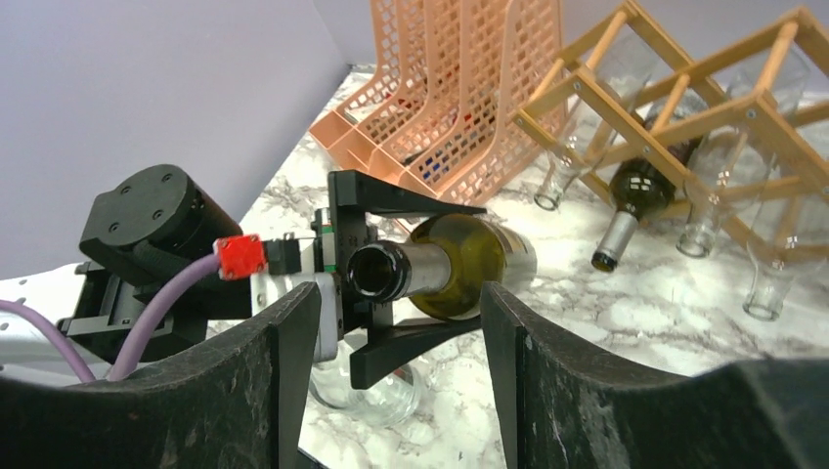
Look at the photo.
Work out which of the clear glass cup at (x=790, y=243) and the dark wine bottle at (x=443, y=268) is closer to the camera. the dark wine bottle
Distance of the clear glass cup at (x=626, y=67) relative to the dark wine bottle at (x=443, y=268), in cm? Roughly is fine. 43 cm
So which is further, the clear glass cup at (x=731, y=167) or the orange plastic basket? the orange plastic basket
